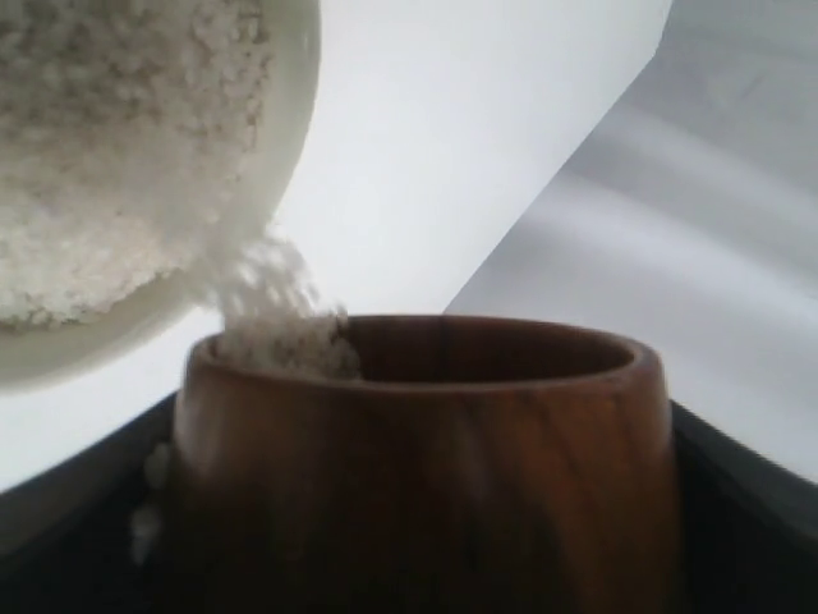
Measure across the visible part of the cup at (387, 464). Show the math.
True span ≈ 7.3 cm
Edge pixels: (147, 464), (674, 464)
Span in pixels = 674 − 147 = 527 px
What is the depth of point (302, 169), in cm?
26.9
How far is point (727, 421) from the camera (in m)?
0.56
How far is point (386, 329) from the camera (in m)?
0.14
